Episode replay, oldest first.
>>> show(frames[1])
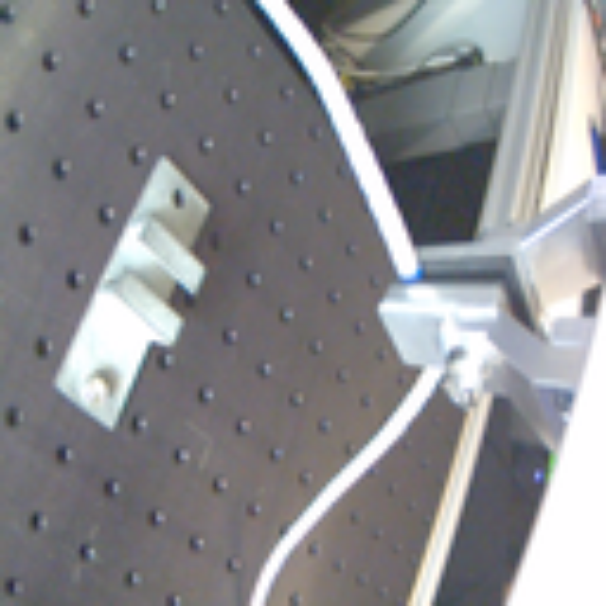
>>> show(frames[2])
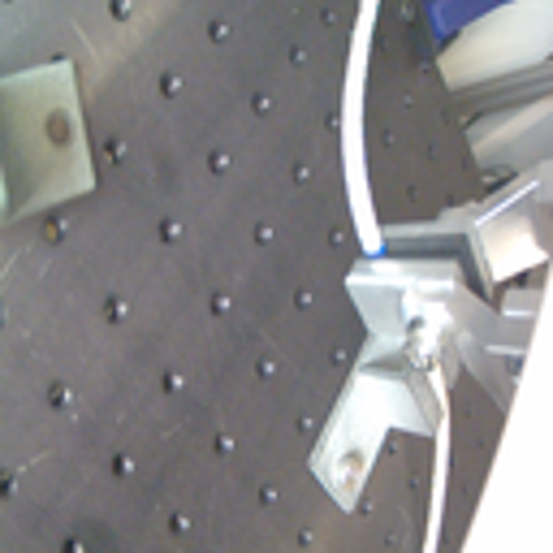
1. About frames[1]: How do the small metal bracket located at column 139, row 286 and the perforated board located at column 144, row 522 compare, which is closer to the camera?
The closer one is the small metal bracket.
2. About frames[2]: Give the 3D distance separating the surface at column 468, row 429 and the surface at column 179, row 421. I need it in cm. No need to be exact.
Roughly 18 centimeters.
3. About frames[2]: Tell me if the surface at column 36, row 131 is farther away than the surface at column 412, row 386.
no
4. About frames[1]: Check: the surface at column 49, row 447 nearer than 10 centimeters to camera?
no
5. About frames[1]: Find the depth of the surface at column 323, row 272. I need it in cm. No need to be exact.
Roughly 28 centimeters.
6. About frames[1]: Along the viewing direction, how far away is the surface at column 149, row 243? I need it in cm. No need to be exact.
Estimated at 19 centimeters.
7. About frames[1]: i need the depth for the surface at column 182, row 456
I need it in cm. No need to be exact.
The camera is 23 centimeters from the surface at column 182, row 456.
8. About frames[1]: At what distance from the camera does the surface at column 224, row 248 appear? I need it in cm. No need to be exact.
The camera is 24 centimeters from the surface at column 224, row 248.
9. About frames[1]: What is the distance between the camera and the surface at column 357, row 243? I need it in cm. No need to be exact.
The depth is 30 centimeters.
